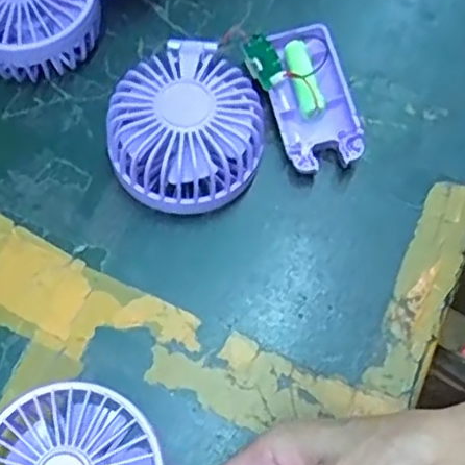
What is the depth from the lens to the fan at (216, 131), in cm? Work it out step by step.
Edges: (107, 153), (343, 74)
Physical size parallel to the image plane ≈ 14.2 cm
Apparent size = √((343 − 107)² + (153 − 74)²) = 249 px
Focal length ≈ 650 px
Depth = focal length × physical size / apparent size = 650 × 14.2 / 249 = 37.1 cm
